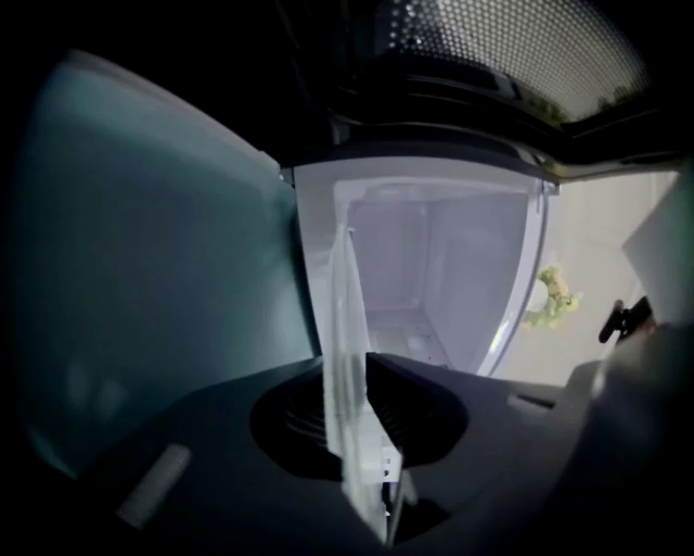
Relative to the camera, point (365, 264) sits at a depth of 40 cm.
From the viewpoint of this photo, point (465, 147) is 7 cm away.
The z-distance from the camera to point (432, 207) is 33 cm.
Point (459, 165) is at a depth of 9 cm.
